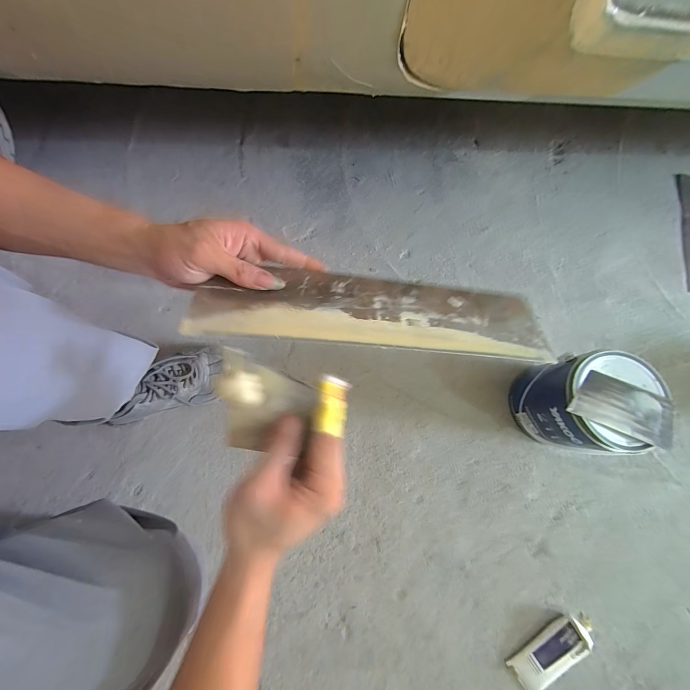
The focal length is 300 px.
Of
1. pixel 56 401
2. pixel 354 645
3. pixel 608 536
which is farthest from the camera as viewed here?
pixel 608 536

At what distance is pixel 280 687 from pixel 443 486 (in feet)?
1.29

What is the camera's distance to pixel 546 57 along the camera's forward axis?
1.066 feet

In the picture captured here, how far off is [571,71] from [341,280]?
1.238 feet

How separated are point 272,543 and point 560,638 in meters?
0.56

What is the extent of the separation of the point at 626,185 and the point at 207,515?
3.767 feet

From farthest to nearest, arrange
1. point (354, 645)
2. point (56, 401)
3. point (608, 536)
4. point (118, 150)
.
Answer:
point (118, 150)
point (608, 536)
point (354, 645)
point (56, 401)

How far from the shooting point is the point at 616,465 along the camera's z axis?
54.8 centimetres

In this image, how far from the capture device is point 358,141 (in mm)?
682

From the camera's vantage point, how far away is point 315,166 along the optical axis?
26.32 inches

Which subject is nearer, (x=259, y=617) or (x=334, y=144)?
(x=259, y=617)

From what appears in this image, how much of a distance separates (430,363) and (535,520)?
32.6 centimetres

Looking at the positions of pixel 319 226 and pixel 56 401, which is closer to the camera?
pixel 56 401

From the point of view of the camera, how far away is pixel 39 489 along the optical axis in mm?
496

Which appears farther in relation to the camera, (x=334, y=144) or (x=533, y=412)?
(x=334, y=144)

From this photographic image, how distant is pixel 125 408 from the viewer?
0.43 m

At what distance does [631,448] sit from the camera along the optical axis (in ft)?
1.36

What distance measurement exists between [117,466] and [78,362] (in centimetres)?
33.5

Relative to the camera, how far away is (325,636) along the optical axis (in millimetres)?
470

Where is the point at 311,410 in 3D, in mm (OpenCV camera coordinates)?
(-26, 52, 233)

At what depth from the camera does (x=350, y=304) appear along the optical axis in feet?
0.91

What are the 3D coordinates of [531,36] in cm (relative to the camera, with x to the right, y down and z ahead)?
(19.1, -31.6, 30.4)

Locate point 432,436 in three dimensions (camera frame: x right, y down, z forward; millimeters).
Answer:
(164, 171, 552)
